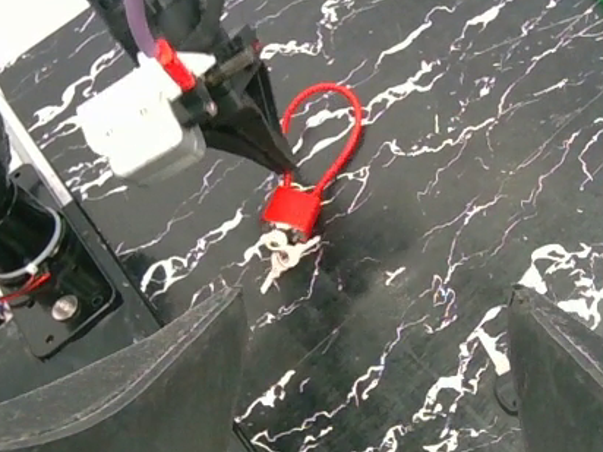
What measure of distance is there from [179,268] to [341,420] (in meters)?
0.17

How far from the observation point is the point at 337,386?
37.9 centimetres

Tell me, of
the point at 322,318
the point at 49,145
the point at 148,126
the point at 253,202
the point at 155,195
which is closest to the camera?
the point at 148,126

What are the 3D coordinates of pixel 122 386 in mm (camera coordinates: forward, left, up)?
(91, 24, -22)

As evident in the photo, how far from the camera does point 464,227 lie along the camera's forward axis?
0.41 metres

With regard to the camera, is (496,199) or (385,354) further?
(496,199)

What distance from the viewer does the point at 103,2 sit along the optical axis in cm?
35.8

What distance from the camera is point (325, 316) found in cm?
40.8

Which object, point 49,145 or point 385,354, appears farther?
point 49,145

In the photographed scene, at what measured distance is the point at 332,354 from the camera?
39.2 centimetres

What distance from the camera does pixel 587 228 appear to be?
375 mm

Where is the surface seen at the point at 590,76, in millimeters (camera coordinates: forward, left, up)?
(436, -210, 108)

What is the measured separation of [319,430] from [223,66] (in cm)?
21.2

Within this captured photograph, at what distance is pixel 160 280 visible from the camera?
0.47m

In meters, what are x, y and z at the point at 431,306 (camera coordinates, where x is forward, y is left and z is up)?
(0.385, -0.080, -0.050)

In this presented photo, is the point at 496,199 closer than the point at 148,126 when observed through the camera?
No

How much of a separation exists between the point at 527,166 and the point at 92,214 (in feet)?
1.12

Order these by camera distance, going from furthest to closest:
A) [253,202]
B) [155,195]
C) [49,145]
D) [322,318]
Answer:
[49,145], [155,195], [253,202], [322,318]

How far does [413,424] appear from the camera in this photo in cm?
35.1

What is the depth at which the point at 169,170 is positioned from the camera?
1.065 ft

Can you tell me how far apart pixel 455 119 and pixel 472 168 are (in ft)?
0.16

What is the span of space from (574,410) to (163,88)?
250 mm

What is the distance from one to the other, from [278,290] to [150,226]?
132 mm
